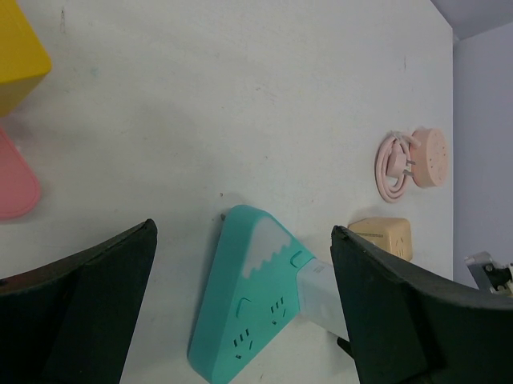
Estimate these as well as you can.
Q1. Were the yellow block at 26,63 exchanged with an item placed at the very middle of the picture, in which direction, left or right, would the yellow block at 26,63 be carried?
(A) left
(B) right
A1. B

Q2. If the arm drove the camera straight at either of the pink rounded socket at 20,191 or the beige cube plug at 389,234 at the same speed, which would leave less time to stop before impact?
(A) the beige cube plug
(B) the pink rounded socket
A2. B

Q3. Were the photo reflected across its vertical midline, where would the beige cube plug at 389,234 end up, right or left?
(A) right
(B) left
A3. B

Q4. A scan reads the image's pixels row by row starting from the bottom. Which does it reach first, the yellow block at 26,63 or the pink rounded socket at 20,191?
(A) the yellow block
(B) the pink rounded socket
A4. B

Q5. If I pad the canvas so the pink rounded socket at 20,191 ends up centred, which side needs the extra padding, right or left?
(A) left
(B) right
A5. A

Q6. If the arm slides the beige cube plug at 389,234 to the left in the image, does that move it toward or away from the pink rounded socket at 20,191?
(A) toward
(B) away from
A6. A

